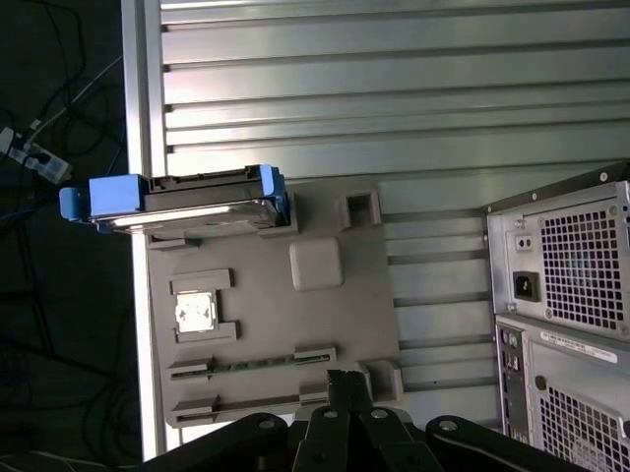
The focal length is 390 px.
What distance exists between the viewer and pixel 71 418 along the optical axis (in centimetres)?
114.4

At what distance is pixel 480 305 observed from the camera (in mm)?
364

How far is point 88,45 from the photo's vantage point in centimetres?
118.3

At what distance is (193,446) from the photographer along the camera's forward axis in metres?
0.096

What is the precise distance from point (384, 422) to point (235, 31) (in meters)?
0.377

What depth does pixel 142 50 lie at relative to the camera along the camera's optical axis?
1.216 ft

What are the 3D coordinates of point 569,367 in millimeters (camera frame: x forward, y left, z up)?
(256, -170, -84)

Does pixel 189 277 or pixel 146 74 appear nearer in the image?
pixel 189 277

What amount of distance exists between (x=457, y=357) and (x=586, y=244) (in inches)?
6.19

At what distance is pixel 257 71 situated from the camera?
14.60 inches

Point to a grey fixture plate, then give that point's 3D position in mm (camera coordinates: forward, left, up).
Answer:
(295, 325), at (354, 17, -77)

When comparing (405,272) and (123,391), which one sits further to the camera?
(123,391)

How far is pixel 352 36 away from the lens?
374 millimetres

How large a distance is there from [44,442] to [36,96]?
40.96 inches

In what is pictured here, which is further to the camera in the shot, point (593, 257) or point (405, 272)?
point (405, 272)

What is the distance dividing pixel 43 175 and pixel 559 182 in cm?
131.8

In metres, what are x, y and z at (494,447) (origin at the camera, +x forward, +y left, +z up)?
(0.097, -0.045, -0.052)

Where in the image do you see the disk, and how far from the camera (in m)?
(177, 201), 0.211 m

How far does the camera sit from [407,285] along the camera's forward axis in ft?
1.195
